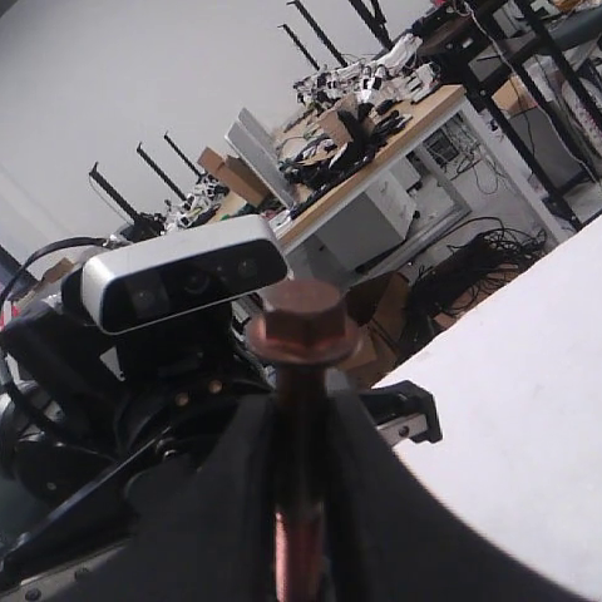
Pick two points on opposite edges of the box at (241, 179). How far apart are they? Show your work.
Actual size ≈ 28.4 cm
Edge pixels: (204, 150), (265, 198)
Apparent size = √((265 - 204)² + (198 - 150)²) = 78 px
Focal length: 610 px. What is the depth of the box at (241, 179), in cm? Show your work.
Depth = focal length · actual size / apparent size = 610 · 28.4 / 78 = 222.1 cm
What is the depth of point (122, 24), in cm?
475.0
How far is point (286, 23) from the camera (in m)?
4.608
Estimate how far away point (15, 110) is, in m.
5.014
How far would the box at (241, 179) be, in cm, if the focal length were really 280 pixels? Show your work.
Depth = focal length · actual size / apparent size = 280 · 28.4 / 78 = 101.9 cm
